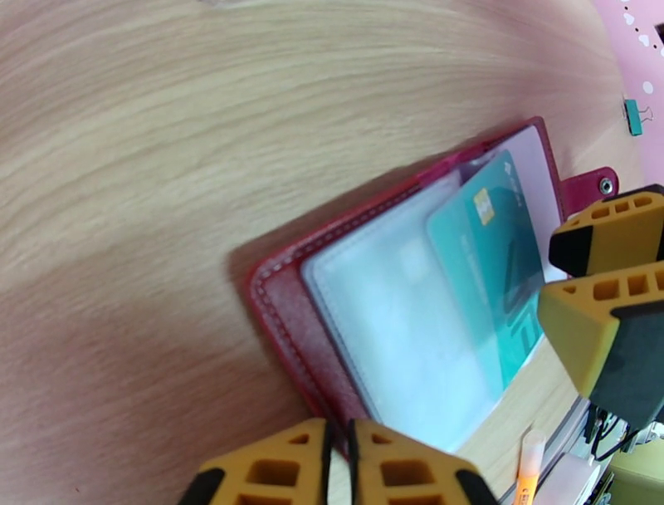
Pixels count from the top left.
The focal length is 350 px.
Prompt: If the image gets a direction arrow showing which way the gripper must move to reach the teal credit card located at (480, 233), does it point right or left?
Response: right

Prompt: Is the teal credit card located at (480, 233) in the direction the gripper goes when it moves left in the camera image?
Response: no

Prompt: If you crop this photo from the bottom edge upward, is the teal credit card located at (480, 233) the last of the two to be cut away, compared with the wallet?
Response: yes

